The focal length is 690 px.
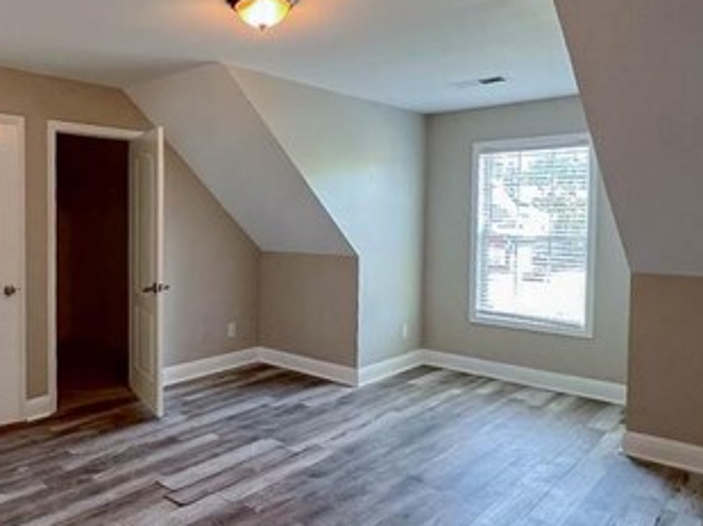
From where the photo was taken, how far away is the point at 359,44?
4.31m

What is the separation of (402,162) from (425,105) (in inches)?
19.8

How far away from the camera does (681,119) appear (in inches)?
140

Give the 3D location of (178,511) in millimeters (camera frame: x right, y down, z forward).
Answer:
(-850, 1221, 3172)

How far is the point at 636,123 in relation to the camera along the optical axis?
12.0 feet

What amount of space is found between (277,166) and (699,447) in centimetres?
337

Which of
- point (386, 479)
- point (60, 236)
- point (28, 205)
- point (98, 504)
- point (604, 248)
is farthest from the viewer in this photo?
point (60, 236)

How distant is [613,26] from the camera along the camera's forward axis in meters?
3.29

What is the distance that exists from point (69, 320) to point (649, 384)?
18.6 ft

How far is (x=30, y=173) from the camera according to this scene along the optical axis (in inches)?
179

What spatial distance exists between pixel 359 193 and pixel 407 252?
0.94 metres

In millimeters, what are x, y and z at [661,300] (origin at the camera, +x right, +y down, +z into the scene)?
(1788, 263, 4517)

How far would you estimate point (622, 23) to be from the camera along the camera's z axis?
327 centimetres

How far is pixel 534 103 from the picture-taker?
6.25 m

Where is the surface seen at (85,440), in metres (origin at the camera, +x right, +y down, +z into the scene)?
(-1.72, 1.14, 4.12)

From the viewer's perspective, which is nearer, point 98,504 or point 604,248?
point 98,504

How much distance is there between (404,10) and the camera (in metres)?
3.70

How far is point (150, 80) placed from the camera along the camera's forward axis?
5.03 metres

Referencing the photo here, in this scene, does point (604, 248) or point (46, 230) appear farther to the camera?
point (604, 248)

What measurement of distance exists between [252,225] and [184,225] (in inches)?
29.0

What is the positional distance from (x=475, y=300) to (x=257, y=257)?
208 cm

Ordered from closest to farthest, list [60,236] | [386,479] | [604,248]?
[386,479], [604,248], [60,236]
